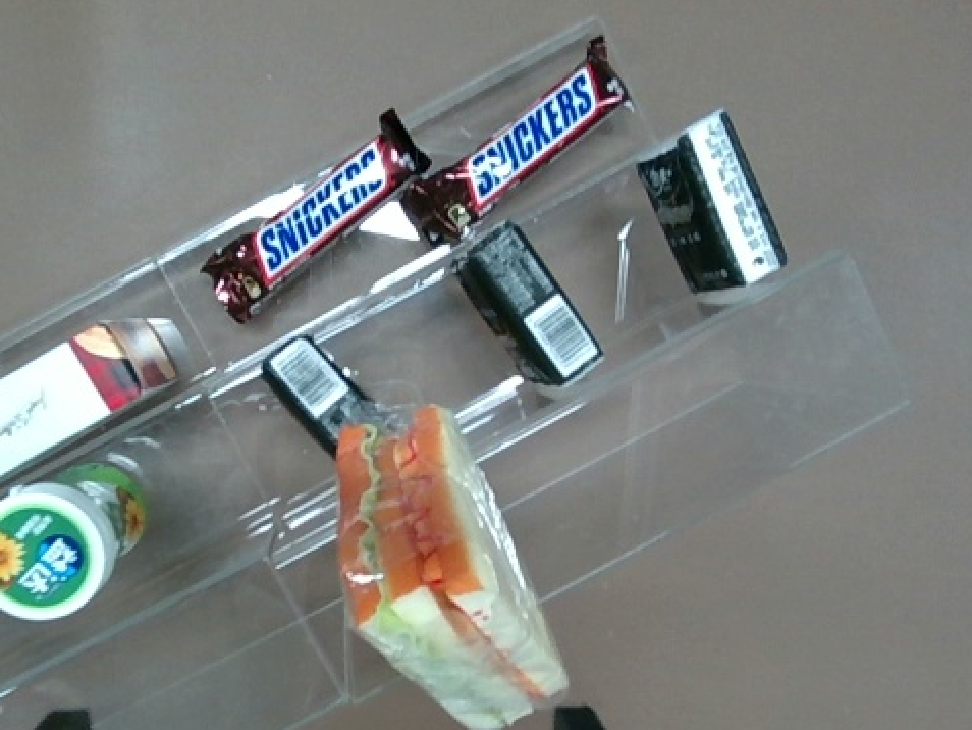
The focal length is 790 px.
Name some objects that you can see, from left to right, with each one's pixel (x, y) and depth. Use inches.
1. snickers candy bar: [245, 272], 17.1 in
2. snickers candy bar: [318, 392], 13.6 in
3. snickers candy bar: [441, 206], 17.2 in
4. snickers candy bar: [502, 274], 13.5 in
5. snickers candy bar: [710, 209], 13.5 in

